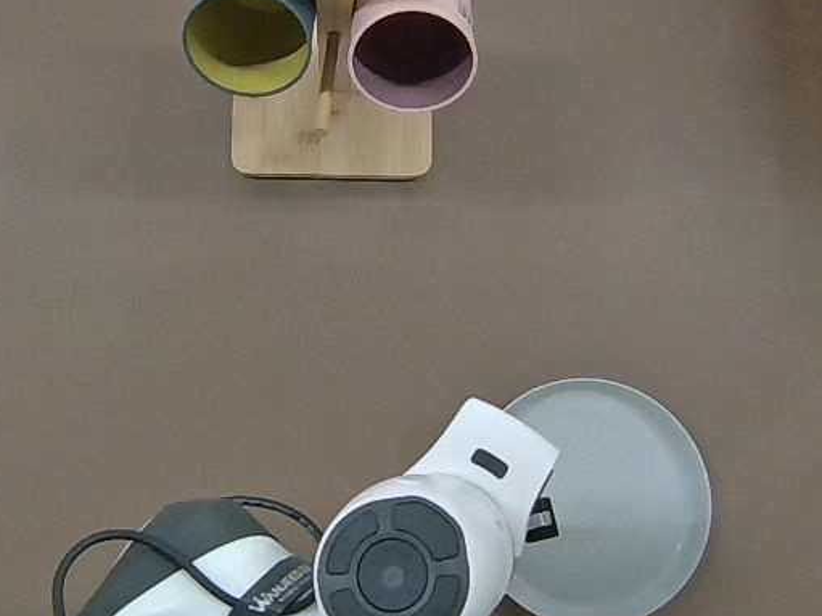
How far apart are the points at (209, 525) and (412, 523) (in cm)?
12.2
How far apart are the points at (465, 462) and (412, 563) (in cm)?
15.0
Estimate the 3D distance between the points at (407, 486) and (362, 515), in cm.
2.8
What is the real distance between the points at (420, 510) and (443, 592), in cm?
3.8
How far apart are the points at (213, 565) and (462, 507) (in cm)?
13.0
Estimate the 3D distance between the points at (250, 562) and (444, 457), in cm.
13.7
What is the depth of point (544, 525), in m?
0.75
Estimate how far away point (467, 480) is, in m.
0.63
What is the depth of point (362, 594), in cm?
49.6
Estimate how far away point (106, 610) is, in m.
0.53
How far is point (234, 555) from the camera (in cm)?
56.3
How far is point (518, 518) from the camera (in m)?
0.63
